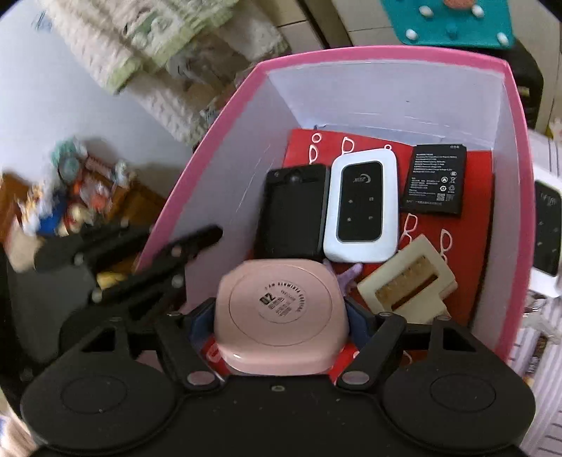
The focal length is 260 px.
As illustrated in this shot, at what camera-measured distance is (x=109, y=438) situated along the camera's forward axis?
1.26 inches

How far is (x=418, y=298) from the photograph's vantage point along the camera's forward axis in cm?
12.8

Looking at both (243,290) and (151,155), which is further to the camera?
(151,155)

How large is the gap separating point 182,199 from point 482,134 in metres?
0.242

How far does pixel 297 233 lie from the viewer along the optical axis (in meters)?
0.218

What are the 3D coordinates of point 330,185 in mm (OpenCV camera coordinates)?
(45, -51, 219)

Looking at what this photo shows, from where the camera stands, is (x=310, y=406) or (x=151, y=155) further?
(x=151, y=155)

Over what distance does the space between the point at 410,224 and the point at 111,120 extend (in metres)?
1.392

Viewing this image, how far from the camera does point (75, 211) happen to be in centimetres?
88.1

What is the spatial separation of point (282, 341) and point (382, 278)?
7.4 centimetres

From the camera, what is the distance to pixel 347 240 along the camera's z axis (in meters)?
0.195

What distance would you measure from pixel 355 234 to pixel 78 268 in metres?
0.200

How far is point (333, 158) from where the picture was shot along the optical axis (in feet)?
0.767

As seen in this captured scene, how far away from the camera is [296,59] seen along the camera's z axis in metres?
0.178

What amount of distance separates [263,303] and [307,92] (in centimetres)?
19.5

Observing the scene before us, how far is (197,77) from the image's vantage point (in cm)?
110.4

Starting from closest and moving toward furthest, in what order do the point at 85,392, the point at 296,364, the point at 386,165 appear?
1. the point at 85,392
2. the point at 296,364
3. the point at 386,165

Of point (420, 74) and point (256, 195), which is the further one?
point (256, 195)

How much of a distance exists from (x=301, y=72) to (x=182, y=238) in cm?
17.1

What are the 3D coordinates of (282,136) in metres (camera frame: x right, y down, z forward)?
(0.005, -0.109, 0.250)

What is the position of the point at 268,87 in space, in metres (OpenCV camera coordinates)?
(-0.009, -0.148, 0.215)

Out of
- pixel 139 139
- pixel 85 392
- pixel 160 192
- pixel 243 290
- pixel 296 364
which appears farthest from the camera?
pixel 160 192

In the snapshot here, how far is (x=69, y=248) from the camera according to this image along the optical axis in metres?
0.145
